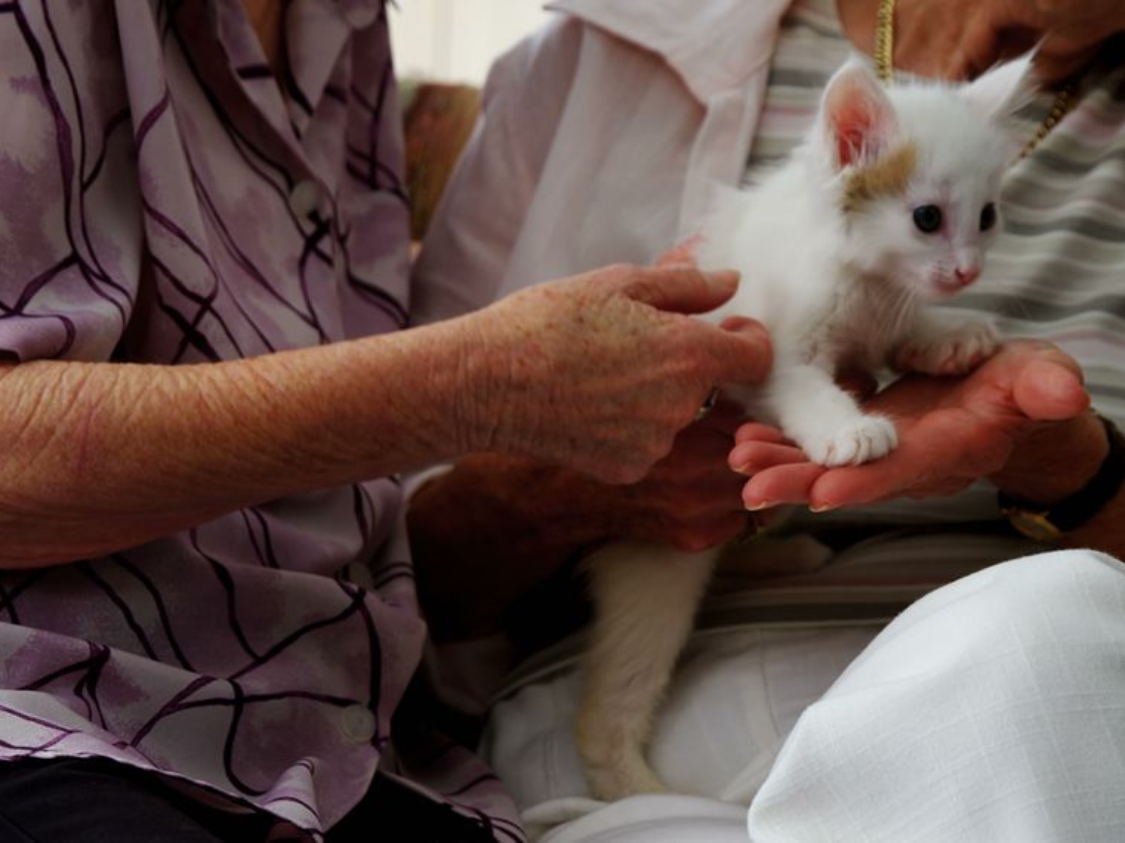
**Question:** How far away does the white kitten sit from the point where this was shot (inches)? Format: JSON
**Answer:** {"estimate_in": 29.0}

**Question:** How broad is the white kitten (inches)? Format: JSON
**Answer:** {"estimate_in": 3.8}

